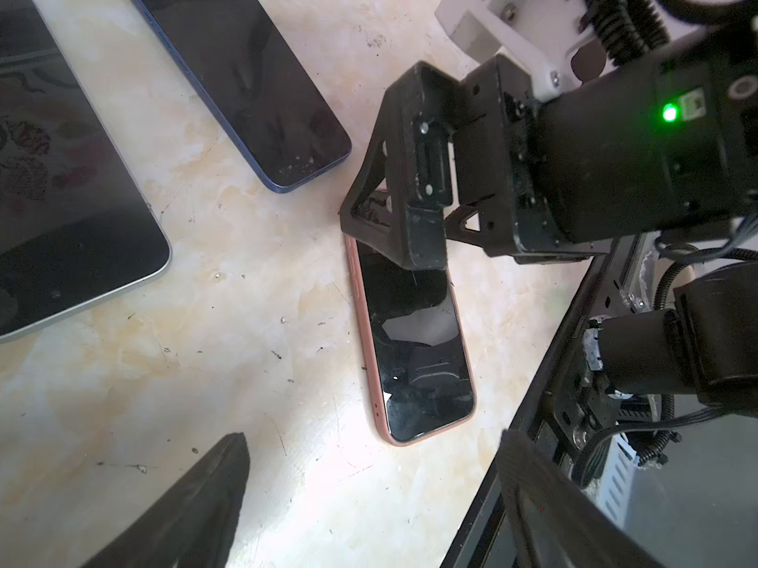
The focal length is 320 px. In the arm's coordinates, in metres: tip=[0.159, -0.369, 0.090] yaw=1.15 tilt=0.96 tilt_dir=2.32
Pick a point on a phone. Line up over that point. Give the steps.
Phone: at (413, 353)
Spot straight below the gripper: (293, 434)
Offset right in the picture ≈ 0.071 m
Offset up in the picture ≈ 0.040 m
Picture right, in the arm's axes = (cos(yaw), sin(yaw)) = (cos(1.15), sin(1.15)) = (0.408, 0.913)
Picture up, in the arm's axes = (-sin(yaw), cos(yaw)) = (-0.913, 0.408)
Move = offset right * picture right + offset up * picture up = 0.071 * (0.408, 0.913) + 0.040 * (-0.913, 0.408) = (-0.008, 0.081) m
New position = tip + move = (0.159, -0.369) + (-0.008, 0.081) = (0.151, -0.288) m
Distance to move = sqrt((-0.008)^2 + 0.081^2) = 0.081 m
Lined up before moving (within 0.02 m)? 0.081 >= 0.02, so no
